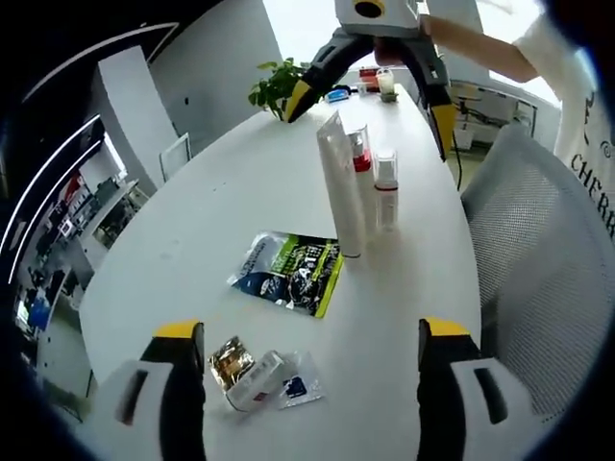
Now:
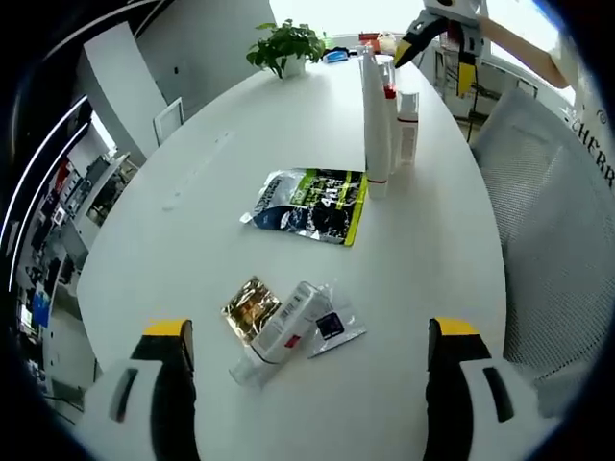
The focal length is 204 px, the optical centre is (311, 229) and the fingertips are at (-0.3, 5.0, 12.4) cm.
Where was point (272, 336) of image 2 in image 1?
[243, 391]
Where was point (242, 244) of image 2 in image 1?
[227, 305]
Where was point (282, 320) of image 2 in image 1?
[251, 380]
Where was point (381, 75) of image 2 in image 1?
[353, 145]
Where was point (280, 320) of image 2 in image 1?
[249, 379]
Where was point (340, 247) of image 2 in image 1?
[312, 318]
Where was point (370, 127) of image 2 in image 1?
[336, 206]
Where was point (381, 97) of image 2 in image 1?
[349, 173]
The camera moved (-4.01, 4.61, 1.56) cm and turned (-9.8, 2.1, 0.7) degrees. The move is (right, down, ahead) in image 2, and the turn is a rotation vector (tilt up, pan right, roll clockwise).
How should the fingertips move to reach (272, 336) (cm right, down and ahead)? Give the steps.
In image 1: (243, 391)
Lens distortion: too large to triangulate
Depth by eye ≈ 16.0 cm
Right of the camera ≈ -3.5 cm
Down from the camera ≈ 9.4 cm
Offset = (right, down, depth) - fingertips = (-3.5, 9.4, 16.0) - (-0.3, 5.0, 12.4) = (-3.2, 4.4, 3.6) cm
Between the fingers? no
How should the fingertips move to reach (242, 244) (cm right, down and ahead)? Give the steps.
In image 1: (227, 305)
Lens distortion: too large to triangulate
Depth by eye ≈ 26.2 cm
Right of the camera ≈ -9.3 cm
Down from the camera ≈ 1.9 cm
Offset = (right, down, depth) - fingertips = (-9.3, 1.9, 26.2) - (-0.3, 5.0, 12.4) = (-9.0, -3.1, 13.8) cm
Between the fingers? no
